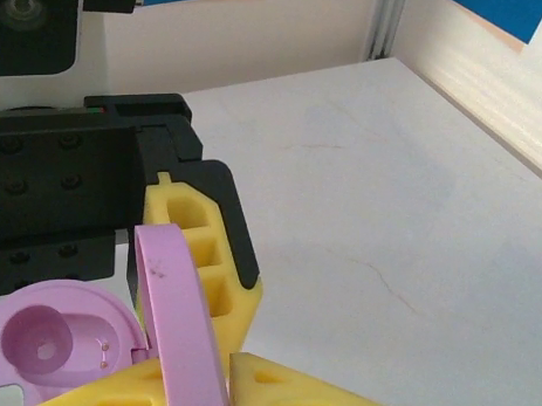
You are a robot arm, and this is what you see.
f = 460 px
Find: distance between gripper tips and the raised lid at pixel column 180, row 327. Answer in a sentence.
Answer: The raised lid at pixel column 180, row 327 sits 3.1 centimeters from the gripper's fingertips.
